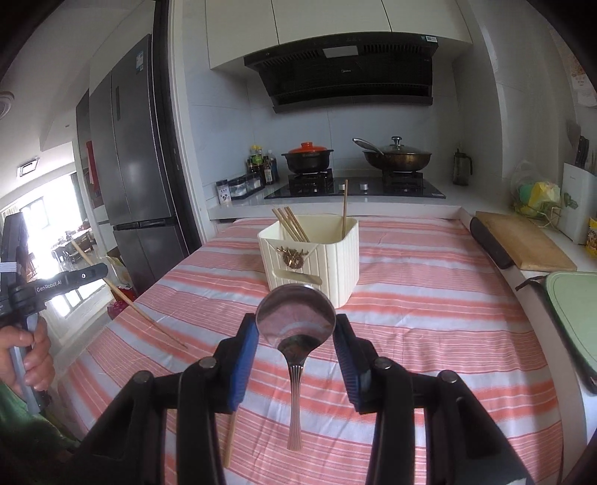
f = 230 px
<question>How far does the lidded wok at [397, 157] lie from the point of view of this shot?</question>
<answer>78.3 centimeters or so.</answer>
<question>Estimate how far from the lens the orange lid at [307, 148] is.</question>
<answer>Its depth is about 98.3 centimeters.</answer>
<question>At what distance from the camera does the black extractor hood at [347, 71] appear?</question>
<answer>That's 83.0 centimeters.</answer>
